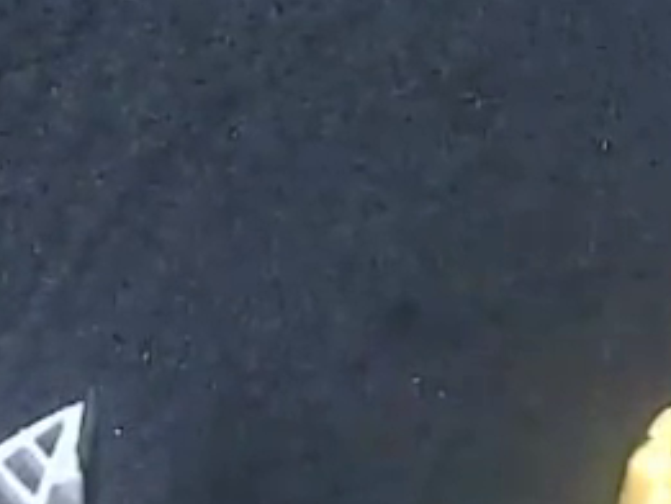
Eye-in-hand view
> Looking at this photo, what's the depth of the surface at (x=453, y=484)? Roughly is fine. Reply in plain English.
Depth: 19 centimeters.
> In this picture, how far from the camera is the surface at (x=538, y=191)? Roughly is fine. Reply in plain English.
Roughly 22 centimeters.
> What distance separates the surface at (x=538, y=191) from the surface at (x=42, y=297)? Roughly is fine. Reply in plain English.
It comes to 9 centimeters.
